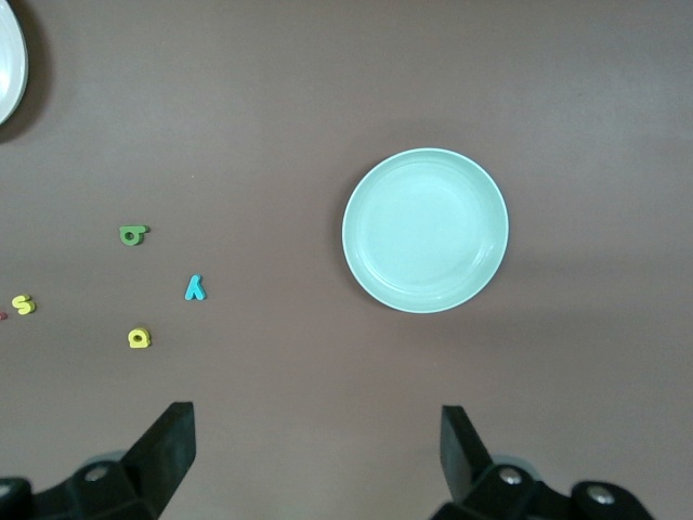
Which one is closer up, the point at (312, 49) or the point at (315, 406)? Looks like the point at (312, 49).
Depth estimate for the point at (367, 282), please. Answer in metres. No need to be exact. Around 0.52 m.
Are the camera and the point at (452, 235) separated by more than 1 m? No
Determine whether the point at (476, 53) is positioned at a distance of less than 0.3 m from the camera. No
